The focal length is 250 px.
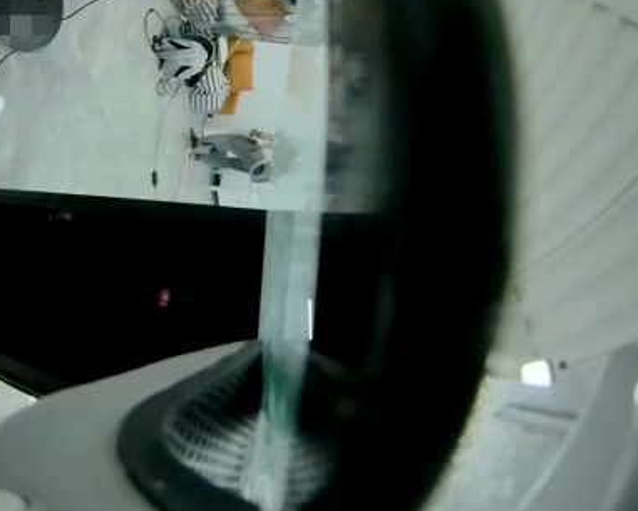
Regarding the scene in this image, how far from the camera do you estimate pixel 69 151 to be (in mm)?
883

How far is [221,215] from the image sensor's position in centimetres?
45.6

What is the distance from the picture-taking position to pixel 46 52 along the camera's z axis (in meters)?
0.52

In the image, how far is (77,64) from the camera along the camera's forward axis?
74.6 centimetres

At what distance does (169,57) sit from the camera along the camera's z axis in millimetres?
1611

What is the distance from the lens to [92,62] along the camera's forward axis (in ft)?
2.80

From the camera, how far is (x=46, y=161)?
29.04 inches

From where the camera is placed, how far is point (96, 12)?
713 mm
